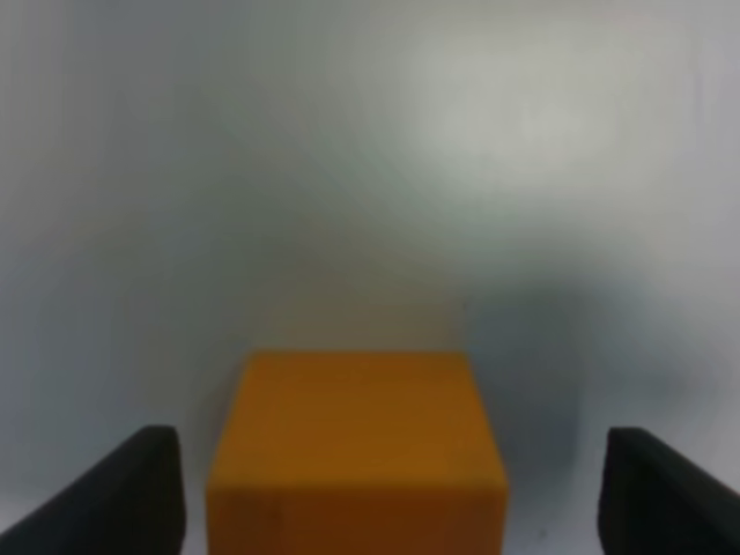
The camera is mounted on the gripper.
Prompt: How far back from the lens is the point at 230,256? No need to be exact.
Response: 134 millimetres

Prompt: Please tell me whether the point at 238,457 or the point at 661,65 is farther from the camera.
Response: The point at 661,65

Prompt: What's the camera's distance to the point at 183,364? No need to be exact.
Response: 142 millimetres

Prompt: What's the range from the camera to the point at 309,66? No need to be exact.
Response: 124 millimetres

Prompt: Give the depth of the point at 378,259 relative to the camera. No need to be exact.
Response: 135 millimetres

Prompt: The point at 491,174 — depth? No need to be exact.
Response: 132 millimetres

